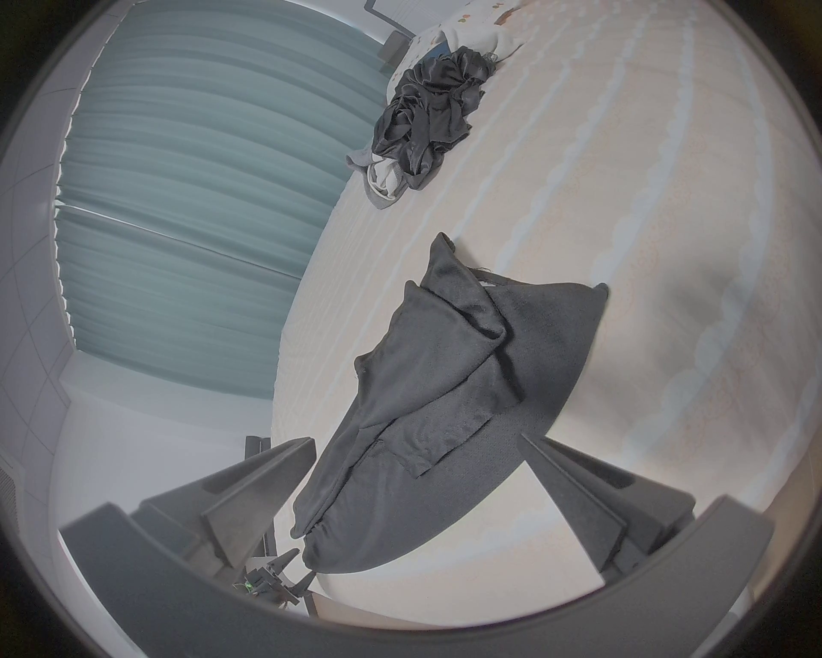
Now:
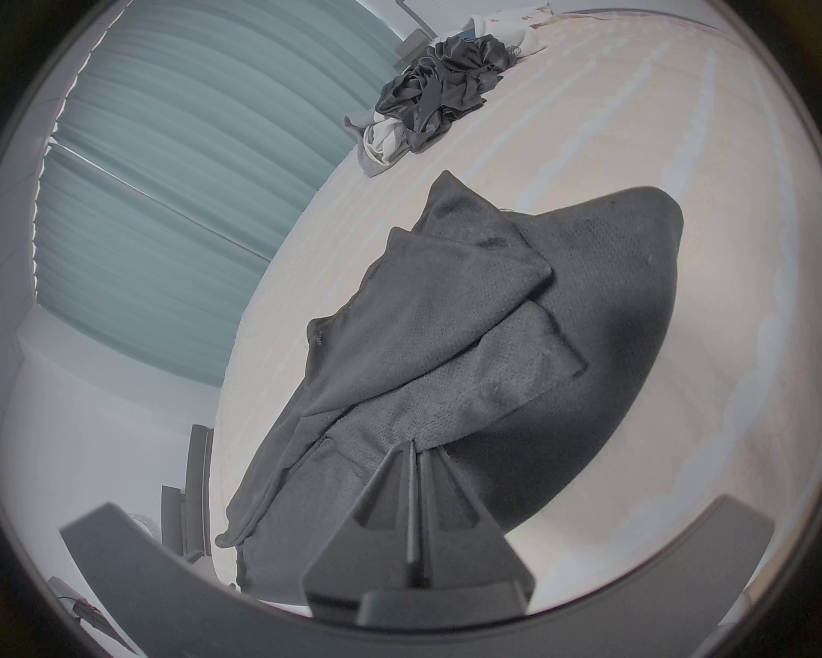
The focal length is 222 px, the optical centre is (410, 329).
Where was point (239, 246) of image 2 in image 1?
[267, 268]
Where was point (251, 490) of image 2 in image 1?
[322, 485]
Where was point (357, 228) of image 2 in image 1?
[378, 265]
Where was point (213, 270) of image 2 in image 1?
[246, 294]
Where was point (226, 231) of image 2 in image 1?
[252, 258]
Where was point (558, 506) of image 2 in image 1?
[515, 476]
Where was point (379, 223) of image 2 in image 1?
[396, 265]
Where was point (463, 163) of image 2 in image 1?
[455, 212]
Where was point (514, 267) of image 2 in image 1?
[482, 337]
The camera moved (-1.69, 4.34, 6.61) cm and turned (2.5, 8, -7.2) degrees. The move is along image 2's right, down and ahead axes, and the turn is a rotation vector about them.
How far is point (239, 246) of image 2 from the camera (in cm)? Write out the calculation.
Same point in image 1: (267, 268)
Lens distortion: too large to triangulate
Estimated depth ≈ 124.8 cm
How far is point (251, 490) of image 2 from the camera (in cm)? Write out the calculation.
Same point in image 1: (322, 485)
Lens distortion: too large to triangulate
Estimated depth ≈ 20.7 cm
